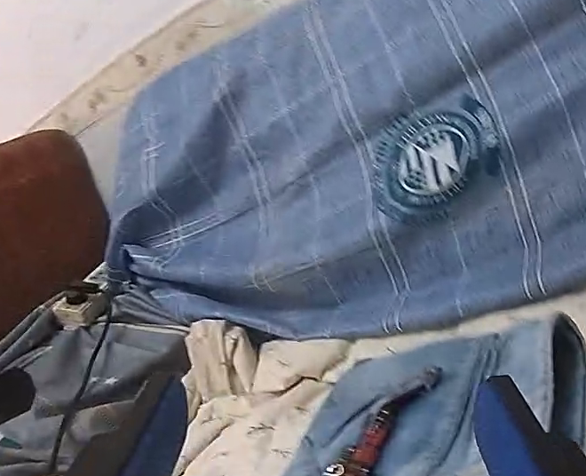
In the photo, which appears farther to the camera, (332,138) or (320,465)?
(332,138)

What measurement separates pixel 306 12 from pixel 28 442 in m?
0.642

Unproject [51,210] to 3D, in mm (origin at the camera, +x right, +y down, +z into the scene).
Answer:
(-542, -59, 1142)

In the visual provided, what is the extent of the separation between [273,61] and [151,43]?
498 mm

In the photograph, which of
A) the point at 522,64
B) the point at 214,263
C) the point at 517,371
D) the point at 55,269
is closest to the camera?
the point at 517,371

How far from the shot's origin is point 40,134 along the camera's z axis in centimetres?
118.8

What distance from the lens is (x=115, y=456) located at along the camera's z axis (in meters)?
0.086

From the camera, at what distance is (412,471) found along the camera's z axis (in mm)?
306

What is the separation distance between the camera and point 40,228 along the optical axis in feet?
3.616

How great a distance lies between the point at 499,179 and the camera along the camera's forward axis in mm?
550

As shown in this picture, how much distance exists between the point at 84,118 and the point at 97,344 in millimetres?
731

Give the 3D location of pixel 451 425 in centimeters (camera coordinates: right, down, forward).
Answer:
(10.0, 12.1, 32.5)

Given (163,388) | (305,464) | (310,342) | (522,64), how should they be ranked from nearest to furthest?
(163,388) < (305,464) < (522,64) < (310,342)

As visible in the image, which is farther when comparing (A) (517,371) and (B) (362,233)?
(B) (362,233)

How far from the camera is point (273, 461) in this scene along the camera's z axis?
47.4 centimetres

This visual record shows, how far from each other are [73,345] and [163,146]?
31.5cm

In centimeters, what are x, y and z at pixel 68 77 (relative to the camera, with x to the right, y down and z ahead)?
(-55.3, -38.9, 121.9)

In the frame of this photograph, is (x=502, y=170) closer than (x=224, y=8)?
Yes

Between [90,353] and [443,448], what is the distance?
53.7 centimetres

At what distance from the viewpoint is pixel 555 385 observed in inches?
12.40

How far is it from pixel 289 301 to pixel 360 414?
0.985 feet

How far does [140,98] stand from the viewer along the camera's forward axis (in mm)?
890

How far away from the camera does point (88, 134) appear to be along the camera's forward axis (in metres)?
1.245
